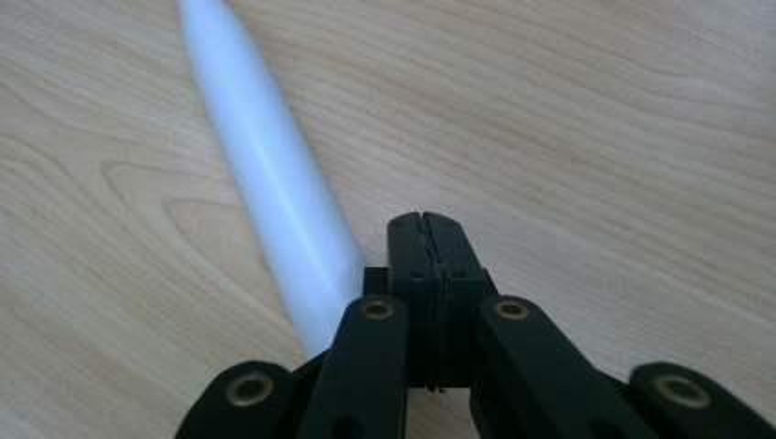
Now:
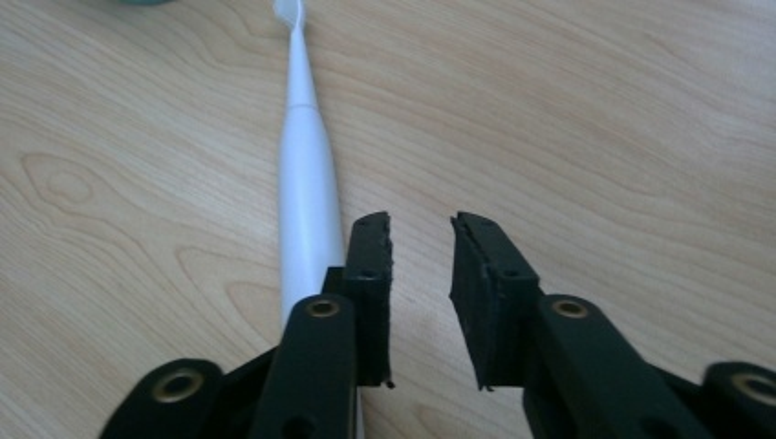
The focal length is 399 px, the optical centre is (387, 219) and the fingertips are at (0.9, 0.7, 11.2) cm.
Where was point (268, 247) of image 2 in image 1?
[213, 156]
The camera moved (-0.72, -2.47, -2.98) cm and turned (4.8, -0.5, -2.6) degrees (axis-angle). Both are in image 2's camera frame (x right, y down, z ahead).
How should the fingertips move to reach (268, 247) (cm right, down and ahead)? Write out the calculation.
Same point in image 1: (213, 156)
Lens distortion: small
With the camera's turn undone = (213, 156) rotated by (-4.8, 0.5, 2.6) degrees = (221, 182)
Parallax in y = 182 - 247 = -65 px
Pixels from centre = 182 - 219 = -37 px
Depth = (focal length * move down - pixels from centre * move ahead) / parallax = (399 * (-2.47) - (-37) * (-2.98)) / (-65) = (-985.53 - 110.26) / (-65) = -1095.79 / (-65) = 16.9 cm
Right of the camera = (x - centre x) * depth / focal length = (268 - 387) * 16.9 / 399 = -5.0 cm
Down from the camera = (y - centre y) * depth / focal length = (247 - 219) * 16.9 / 399 = 1.2 cm
Offset = (right, down, depth) - fingertips = (-5.0, 1.2, 16.9) - (0.9, 0.7, 11.2) = (-5.9, 0.5, 5.7) cm
Between the fingers? no
